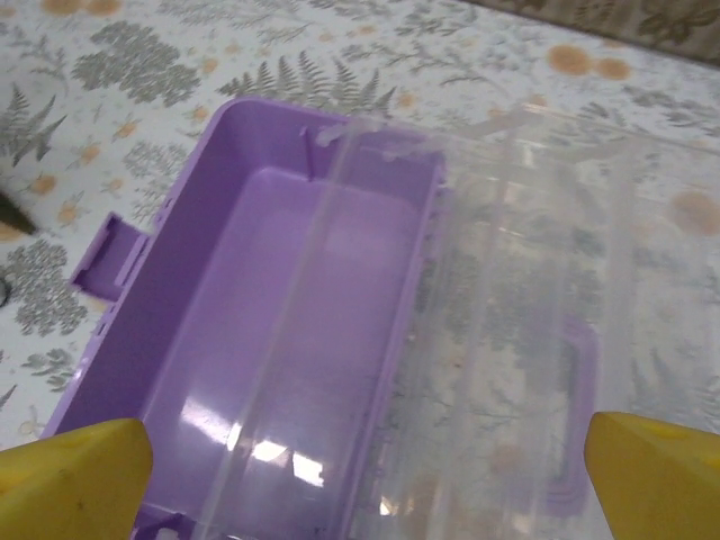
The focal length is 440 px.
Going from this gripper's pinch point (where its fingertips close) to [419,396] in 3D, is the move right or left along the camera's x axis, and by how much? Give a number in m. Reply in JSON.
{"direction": "right", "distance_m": 0.035}

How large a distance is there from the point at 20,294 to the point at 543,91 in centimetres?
45.5

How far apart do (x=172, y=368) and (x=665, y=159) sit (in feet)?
1.381

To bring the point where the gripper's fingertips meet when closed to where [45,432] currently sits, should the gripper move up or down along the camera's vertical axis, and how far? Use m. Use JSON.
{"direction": "down", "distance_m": 0.043}

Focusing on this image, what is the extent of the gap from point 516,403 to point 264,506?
169 millimetres

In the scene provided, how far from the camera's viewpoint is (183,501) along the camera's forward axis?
10.15 inches

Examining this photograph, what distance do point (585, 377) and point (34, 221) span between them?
0.420m

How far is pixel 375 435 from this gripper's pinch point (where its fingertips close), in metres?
0.182

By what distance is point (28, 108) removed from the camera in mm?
380

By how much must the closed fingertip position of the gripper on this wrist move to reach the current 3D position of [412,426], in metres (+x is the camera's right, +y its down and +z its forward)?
(0.030, 0.064, 0.186)

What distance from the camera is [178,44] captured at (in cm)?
41.4

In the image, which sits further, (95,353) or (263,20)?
(263,20)

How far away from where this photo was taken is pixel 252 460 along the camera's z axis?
26.7 cm

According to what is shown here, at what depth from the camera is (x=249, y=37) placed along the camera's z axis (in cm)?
41.9

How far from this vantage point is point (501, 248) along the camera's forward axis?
33.1cm

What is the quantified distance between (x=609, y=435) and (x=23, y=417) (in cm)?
33.4

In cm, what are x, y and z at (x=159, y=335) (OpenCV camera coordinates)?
(-13.1, 4.3, 28.1)

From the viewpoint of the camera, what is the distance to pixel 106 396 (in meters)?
0.243

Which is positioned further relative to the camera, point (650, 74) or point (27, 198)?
point (650, 74)

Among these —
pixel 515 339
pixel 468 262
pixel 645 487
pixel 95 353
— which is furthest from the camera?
pixel 468 262

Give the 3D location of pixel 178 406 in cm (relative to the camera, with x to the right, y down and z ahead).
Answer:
(-11.8, 8.7, 27.9)

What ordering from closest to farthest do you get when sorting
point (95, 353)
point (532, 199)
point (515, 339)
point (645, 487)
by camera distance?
1. point (645, 487)
2. point (95, 353)
3. point (515, 339)
4. point (532, 199)

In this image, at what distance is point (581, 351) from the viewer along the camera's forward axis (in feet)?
0.985

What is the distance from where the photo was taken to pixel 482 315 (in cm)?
31.0

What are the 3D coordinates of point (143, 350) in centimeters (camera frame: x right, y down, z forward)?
(-13.5, 5.0, 26.8)

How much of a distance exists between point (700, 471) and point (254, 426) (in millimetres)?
251

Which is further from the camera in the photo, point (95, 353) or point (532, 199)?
point (532, 199)
